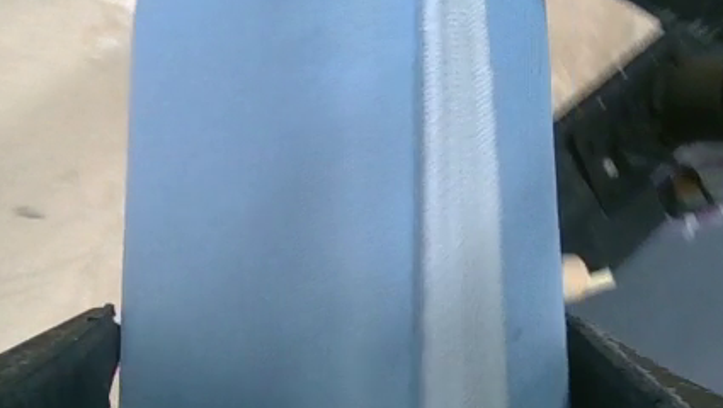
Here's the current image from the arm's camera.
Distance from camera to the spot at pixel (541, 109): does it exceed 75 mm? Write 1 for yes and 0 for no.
1
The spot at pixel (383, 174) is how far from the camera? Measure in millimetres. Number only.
107
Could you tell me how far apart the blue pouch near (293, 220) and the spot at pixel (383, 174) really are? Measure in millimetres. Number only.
15
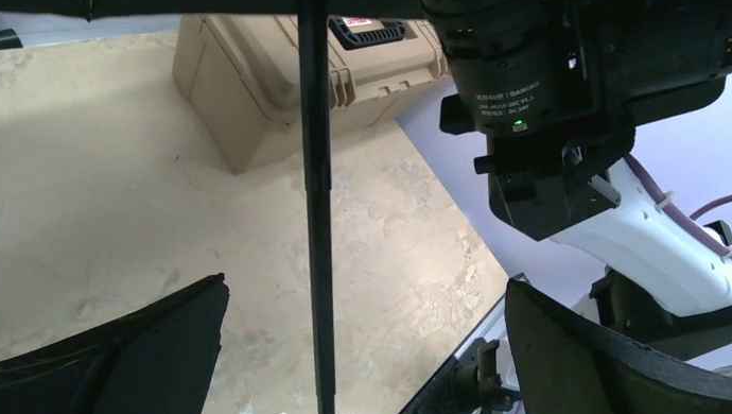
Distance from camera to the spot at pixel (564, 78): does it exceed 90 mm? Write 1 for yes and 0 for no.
1
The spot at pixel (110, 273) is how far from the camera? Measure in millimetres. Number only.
556
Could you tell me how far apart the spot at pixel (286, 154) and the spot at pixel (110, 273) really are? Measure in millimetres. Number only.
304
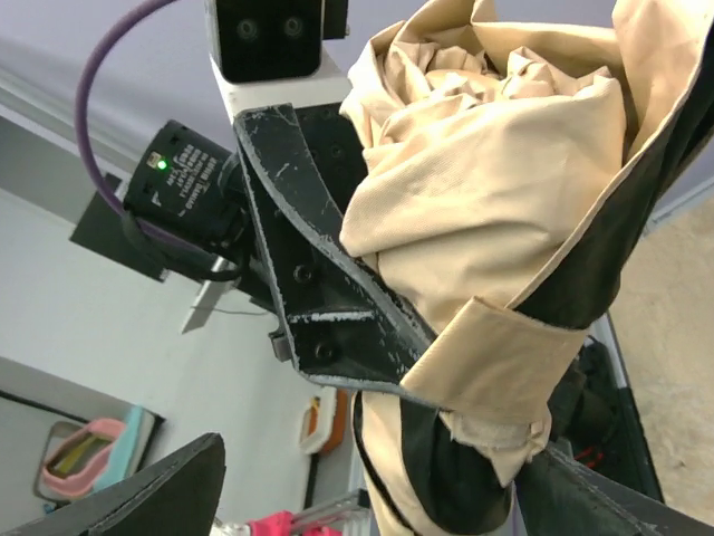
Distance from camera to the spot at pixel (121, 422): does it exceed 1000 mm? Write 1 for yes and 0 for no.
1
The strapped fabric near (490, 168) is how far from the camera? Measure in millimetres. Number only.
95
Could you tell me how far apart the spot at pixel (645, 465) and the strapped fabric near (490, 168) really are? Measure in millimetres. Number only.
491
